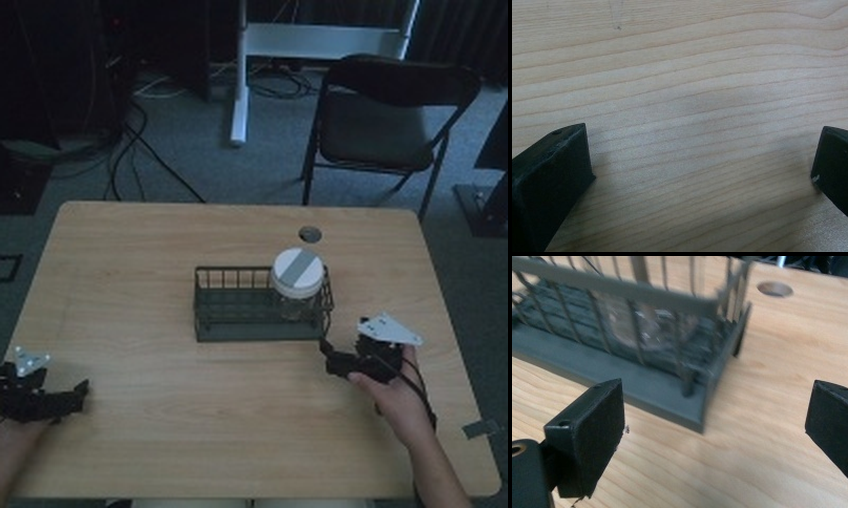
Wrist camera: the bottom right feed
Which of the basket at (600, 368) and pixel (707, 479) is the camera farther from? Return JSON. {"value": "basket at (600, 368)"}
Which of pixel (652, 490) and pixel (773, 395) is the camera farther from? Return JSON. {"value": "pixel (773, 395)"}
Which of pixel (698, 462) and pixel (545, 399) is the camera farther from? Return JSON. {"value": "pixel (545, 399)"}
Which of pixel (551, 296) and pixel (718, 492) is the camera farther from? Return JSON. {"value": "pixel (551, 296)"}
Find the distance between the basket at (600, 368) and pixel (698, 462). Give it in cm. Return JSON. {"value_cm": 10.9}
